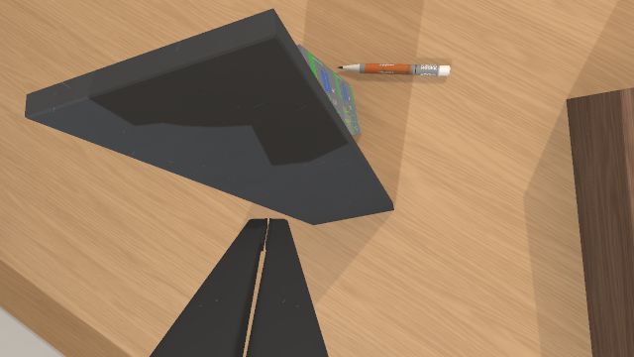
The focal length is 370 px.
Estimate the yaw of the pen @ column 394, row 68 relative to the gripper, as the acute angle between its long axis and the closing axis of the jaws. 3 degrees.
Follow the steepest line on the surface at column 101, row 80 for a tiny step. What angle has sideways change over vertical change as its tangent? 69 degrees.
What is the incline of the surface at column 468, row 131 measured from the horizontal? 0 degrees.
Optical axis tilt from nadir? 15 degrees.
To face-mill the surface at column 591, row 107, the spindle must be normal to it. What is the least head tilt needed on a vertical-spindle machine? 90 degrees.
